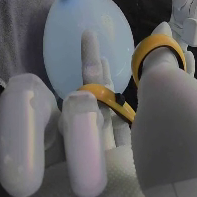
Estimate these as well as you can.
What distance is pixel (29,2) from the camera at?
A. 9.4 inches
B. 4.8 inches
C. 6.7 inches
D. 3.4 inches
C. 6.7 inches
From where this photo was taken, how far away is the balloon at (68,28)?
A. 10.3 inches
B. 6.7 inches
B. 6.7 inches
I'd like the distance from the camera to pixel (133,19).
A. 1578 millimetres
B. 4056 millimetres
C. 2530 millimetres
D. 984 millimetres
D. 984 millimetres
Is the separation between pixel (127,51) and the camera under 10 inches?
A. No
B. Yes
B. Yes
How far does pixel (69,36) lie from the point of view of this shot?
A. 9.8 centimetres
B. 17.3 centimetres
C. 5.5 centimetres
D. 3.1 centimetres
B. 17.3 centimetres
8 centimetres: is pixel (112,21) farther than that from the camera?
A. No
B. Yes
B. Yes
